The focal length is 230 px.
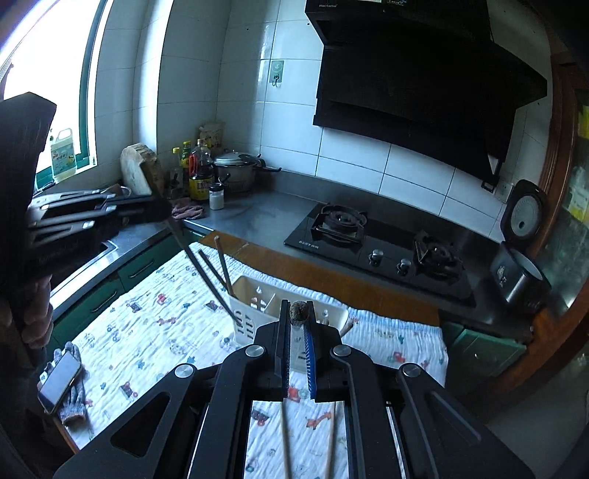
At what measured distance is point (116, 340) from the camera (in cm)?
35.5

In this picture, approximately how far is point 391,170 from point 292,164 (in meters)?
0.501

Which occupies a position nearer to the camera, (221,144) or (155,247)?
(155,247)

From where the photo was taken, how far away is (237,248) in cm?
70.4

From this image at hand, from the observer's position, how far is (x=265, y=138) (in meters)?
1.096

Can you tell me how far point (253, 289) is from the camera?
15.91 inches

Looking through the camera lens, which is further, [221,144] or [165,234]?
[221,144]

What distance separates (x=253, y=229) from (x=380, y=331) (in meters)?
0.567

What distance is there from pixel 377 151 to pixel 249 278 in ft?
2.840

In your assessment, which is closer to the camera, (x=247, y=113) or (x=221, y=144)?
(x=247, y=113)

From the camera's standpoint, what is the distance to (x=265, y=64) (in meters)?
0.870

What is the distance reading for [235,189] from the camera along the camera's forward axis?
106.9 cm

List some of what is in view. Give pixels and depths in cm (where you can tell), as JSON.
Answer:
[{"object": "patterned cloth", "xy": [155, 324], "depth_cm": 41.6}, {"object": "grey glove", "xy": [74, 412]}, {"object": "pot", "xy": [236, 170], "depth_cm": 101.0}, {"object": "white utensil holder", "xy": [254, 295], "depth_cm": 41.0}, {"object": "gas hob", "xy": [379, 251], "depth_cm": 75.5}, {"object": "rice cooker", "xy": [519, 273]}]

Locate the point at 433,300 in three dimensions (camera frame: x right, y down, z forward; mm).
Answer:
(455, 160, 626)

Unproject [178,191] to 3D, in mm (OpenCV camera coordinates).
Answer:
(-530, -274, 923)

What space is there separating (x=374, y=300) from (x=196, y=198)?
2.784ft

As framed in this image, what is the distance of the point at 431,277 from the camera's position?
0.722m

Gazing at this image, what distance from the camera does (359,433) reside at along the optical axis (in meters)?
0.043
